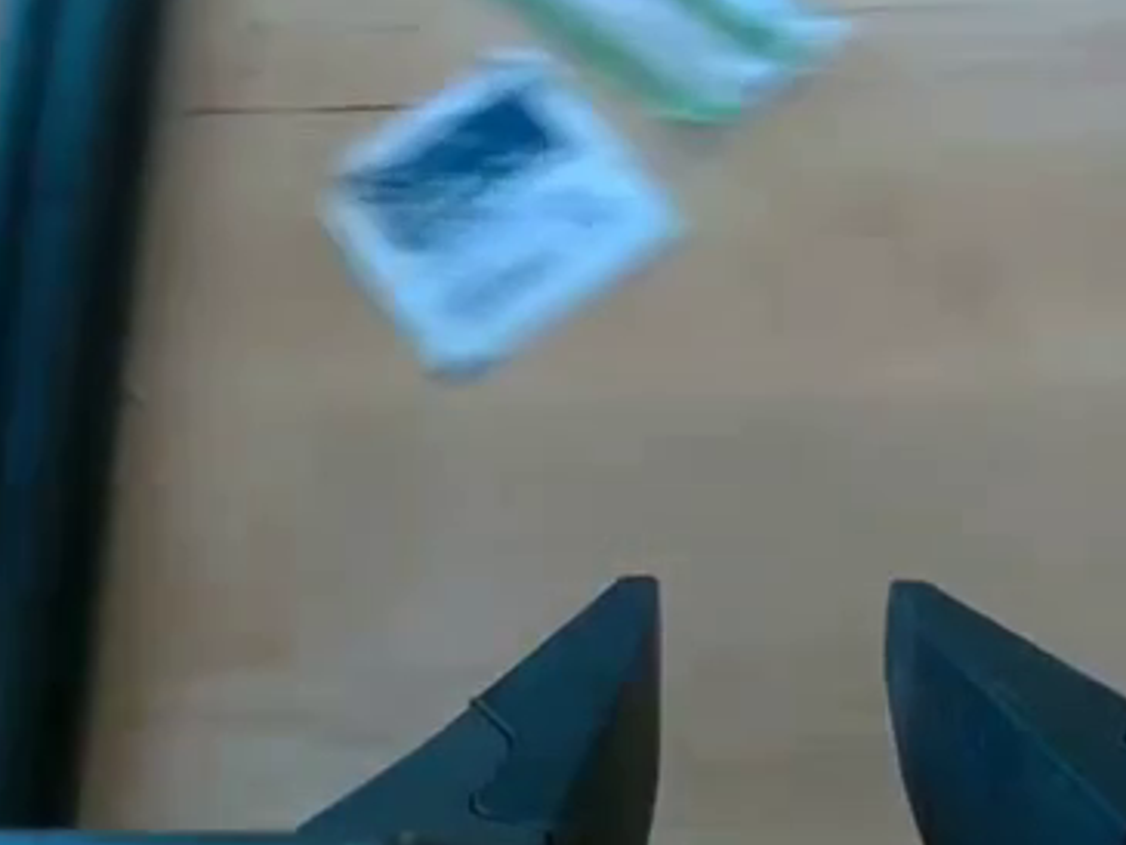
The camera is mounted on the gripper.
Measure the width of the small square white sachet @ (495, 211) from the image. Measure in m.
Looks like 0.054 m.
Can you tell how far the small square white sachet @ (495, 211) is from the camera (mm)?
About 189 mm from the camera.
